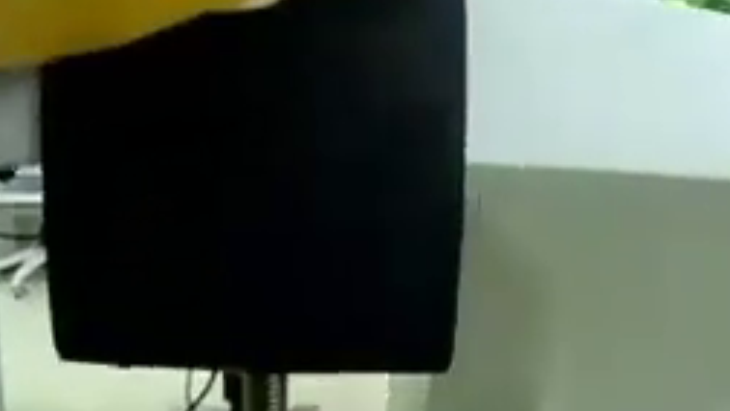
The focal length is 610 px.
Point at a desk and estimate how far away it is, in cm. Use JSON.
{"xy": [711, 94], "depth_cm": 6.5}
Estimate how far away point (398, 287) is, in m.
0.067
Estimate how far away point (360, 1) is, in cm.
6.2
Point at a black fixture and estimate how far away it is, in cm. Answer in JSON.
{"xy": [253, 166], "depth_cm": 6.5}
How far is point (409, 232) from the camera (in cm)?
6.6
